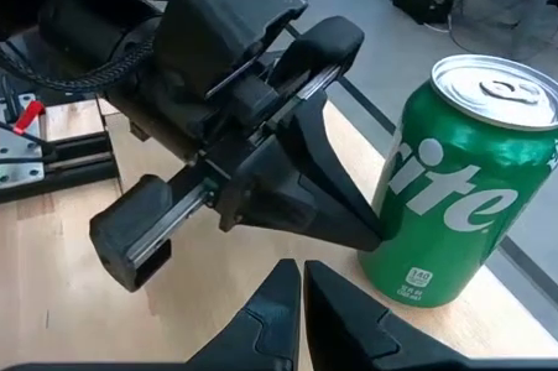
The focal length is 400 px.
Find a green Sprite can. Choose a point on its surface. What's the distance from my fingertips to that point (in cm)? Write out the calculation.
Where the fingertips would meet: pixel (310, 279), depth ≈ 10.9 cm
Green Sprite can: pixel (475, 155), depth ≈ 14.8 cm
Ahead = object depth − fingertip depth = 14.8 − 10.9 = 3.9 cm
Right of the fingertips ≈ 6.5 cm
Down from the fingertips ≈ -3.9 cm
Distance = √(ahead² + right² + down²) = √(3.9² + 6.5² + (-3.9)²) = 8.5 cm
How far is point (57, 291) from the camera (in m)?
0.383
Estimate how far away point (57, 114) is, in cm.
57.4
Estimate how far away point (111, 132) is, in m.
0.321
